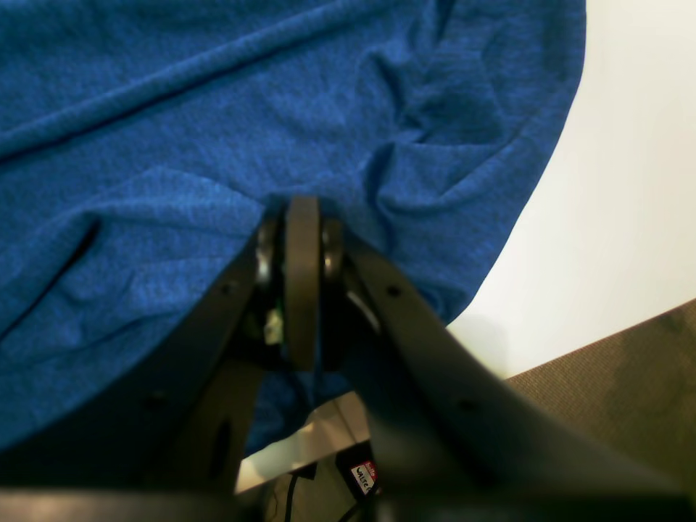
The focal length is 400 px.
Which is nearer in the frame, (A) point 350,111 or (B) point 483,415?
(B) point 483,415

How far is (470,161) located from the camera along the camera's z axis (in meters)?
0.164

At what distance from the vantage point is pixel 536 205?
171 mm

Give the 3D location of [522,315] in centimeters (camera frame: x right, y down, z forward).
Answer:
(7.3, 2.3, 17.5)

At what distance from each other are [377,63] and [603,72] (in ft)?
0.291

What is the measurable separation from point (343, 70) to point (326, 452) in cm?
16.9

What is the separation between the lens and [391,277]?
0.090 m

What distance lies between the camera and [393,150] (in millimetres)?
164

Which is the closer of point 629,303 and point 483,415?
point 483,415

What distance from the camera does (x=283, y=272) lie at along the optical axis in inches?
3.70

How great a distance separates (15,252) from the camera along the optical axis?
0.565 ft

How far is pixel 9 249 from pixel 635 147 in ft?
0.912

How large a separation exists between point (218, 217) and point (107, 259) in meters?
0.057

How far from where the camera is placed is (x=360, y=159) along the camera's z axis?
16.7 centimetres

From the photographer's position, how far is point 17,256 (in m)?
0.172

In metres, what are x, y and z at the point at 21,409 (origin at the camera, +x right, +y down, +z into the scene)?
(-0.161, 0.073, 0.179)

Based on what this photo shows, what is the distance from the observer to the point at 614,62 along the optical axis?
0.543 feet

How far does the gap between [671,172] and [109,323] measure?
244mm

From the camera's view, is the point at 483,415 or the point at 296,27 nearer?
the point at 483,415

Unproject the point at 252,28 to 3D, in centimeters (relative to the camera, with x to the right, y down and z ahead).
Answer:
(-4.1, -9.9, 16.5)

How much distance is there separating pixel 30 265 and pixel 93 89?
8.6 cm
